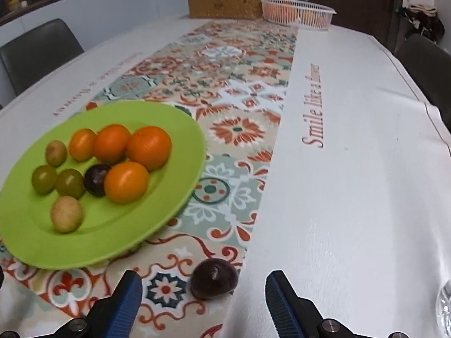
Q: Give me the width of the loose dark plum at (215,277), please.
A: That'd be about 3cm.
